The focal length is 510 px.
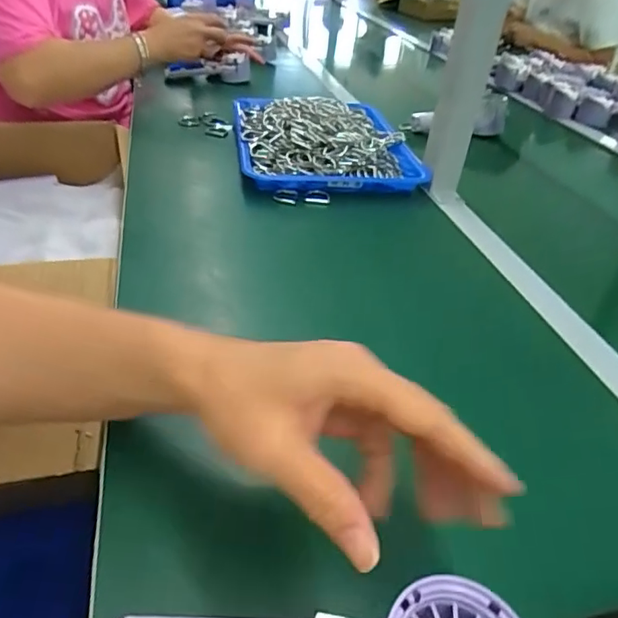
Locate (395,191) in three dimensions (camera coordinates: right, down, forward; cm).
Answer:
(11.7, -16.0, 69.6)

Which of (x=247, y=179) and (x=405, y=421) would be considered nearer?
(x=405, y=421)

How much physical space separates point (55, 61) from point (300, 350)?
73.8 centimetres

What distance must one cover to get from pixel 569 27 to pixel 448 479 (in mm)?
1961

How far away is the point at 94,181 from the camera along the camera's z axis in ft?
2.915

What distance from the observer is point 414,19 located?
2.116 meters

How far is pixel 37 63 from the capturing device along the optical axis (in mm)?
760

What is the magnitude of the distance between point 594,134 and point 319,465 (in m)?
1.079

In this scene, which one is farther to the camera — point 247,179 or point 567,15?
point 567,15

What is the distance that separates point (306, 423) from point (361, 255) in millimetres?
473

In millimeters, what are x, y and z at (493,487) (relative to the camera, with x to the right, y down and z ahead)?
(85, 82, 242)

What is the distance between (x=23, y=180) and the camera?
866 millimetres

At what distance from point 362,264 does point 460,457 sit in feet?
1.591

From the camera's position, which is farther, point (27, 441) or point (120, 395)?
point (27, 441)

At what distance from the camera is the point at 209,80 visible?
3.601 ft

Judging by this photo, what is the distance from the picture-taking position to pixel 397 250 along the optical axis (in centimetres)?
69.2

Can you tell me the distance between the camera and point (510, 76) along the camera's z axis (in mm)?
1211

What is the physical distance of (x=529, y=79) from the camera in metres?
1.170

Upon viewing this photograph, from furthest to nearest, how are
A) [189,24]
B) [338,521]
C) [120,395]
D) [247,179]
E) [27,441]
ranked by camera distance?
[189,24] → [247,179] → [27,441] → [120,395] → [338,521]

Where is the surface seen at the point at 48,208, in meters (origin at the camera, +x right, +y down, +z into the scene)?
(-0.422, -0.162, 0.817)

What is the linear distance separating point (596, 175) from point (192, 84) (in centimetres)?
87.0

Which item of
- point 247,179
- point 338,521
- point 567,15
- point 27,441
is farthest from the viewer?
point 567,15

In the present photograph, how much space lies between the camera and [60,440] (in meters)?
0.461
